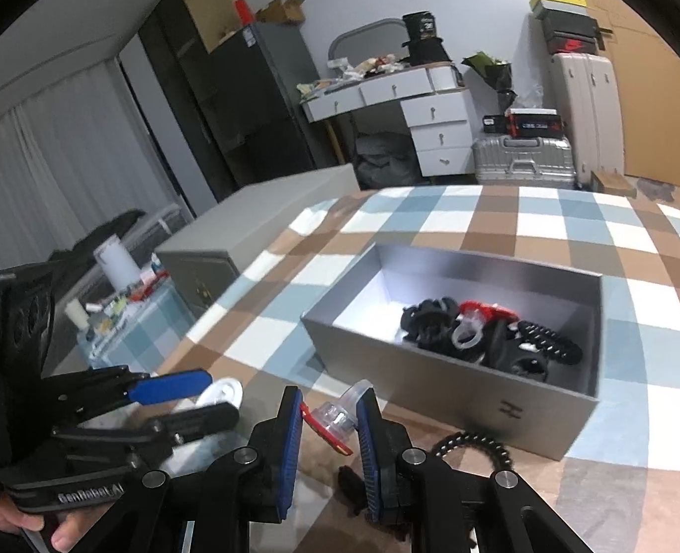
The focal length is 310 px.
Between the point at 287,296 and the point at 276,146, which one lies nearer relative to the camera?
the point at 287,296

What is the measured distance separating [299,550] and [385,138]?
2.059 m

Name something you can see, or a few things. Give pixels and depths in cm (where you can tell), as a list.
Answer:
- black beaded bracelet (476, 441)
- open grey box (495, 389): 12.4 cm
- badge (222, 394)

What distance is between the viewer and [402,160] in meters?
1.809

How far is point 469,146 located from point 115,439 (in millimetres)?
1723

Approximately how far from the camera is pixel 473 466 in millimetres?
138

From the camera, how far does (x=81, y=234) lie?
2241 mm

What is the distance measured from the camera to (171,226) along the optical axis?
1562 millimetres

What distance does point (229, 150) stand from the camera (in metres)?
2.284

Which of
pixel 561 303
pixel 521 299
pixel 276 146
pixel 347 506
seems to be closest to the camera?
pixel 347 506

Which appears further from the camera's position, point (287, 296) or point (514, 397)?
point (287, 296)

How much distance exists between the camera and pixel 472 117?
1.395m

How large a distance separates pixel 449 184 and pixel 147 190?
2867 millimetres

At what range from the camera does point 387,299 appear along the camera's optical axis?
279 mm

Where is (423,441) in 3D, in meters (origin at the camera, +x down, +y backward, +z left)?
(0.099, -0.163, -0.052)

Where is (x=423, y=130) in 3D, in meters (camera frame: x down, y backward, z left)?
(-0.808, -1.497, -0.450)

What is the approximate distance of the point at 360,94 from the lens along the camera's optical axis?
1508 mm

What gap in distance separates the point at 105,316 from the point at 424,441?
1.058m
